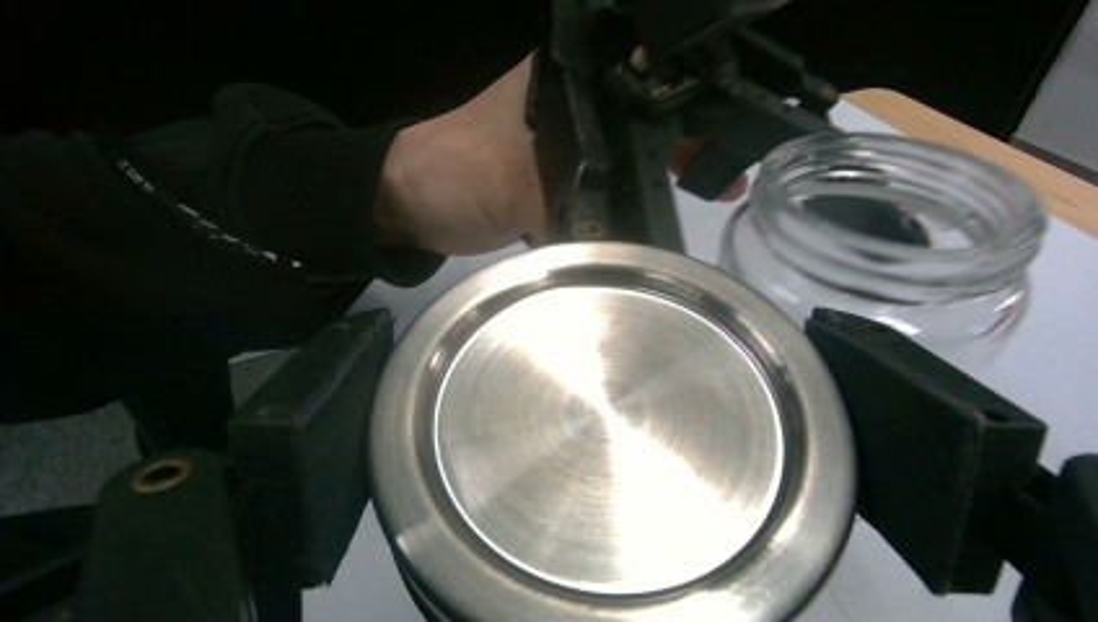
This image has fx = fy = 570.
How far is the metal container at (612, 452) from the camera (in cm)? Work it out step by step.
Physical span ≈ 6.3 cm
Opposite edges: (371, 432), (848, 432)
Span in the image = 848 - 371 = 477 px
Depth = focal length · physical span / span in the image = 570 · 6.3 / 477 = 7.5 cm
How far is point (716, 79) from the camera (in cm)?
17.0
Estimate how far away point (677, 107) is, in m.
0.17
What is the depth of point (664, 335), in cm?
8.2
